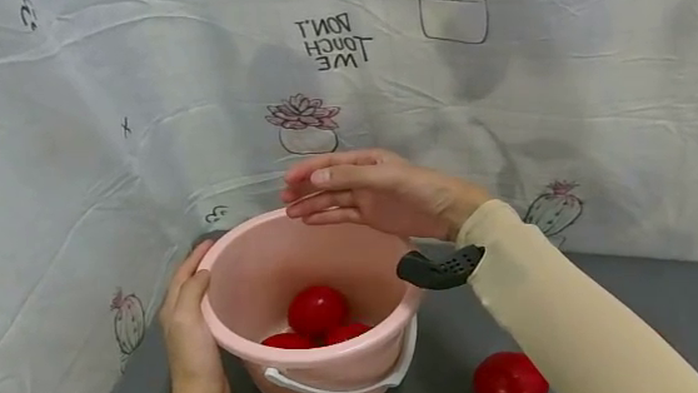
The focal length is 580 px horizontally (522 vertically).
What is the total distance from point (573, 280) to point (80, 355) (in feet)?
1.433

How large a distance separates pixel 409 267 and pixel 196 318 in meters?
0.169

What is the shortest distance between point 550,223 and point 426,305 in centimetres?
18.5

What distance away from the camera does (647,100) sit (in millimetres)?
548

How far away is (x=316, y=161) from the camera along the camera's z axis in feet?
1.580

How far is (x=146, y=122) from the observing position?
2.031 ft

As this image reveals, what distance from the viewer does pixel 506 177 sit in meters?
0.649

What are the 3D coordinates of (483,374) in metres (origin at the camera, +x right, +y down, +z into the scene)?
(0.125, 0.183, 0.521)

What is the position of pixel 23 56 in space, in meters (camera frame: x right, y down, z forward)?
(-0.222, -0.104, 0.414)

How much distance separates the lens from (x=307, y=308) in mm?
590

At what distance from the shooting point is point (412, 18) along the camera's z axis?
545mm

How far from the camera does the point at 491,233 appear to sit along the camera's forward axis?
0.419 metres

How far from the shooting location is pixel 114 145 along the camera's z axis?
56.2cm

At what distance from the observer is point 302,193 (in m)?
0.495

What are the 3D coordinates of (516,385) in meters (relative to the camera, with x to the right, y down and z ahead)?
(0.152, 0.190, 0.508)

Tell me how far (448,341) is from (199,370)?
27.0cm
